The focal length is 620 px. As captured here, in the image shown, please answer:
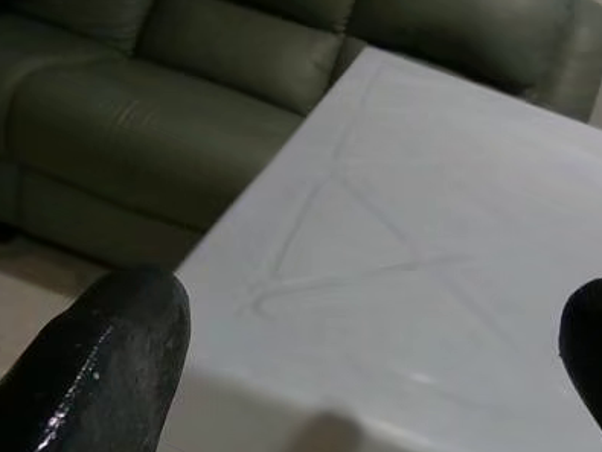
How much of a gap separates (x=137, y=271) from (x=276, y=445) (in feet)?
0.417

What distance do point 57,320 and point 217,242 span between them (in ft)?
0.596

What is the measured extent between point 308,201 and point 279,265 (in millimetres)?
79

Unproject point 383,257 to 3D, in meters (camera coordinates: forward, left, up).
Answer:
(0.296, -0.040, -0.015)

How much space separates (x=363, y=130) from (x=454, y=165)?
0.254ft

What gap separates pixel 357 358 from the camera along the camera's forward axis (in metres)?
0.216

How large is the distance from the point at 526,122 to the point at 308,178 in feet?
1.572

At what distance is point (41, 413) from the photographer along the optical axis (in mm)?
62

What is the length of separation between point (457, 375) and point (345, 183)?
0.565 feet

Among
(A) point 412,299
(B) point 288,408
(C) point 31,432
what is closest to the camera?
(C) point 31,432

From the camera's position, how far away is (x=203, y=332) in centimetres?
20.4

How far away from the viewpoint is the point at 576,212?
0.474 m

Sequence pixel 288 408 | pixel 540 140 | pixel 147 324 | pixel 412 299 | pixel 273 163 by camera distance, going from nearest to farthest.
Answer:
1. pixel 147 324
2. pixel 288 408
3. pixel 412 299
4. pixel 273 163
5. pixel 540 140

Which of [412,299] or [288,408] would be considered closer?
[288,408]

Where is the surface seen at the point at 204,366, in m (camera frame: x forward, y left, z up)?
(0.198, 0.030, -0.044)

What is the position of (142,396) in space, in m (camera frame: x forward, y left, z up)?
(0.081, 0.020, -0.022)

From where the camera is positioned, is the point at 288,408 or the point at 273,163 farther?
the point at 273,163

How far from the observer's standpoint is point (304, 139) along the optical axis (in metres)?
0.427

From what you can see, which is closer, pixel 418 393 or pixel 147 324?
pixel 147 324

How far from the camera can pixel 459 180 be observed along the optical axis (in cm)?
45.5

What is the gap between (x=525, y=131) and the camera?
704 millimetres

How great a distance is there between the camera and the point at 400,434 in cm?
19.7

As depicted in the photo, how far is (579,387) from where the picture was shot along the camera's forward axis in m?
0.096
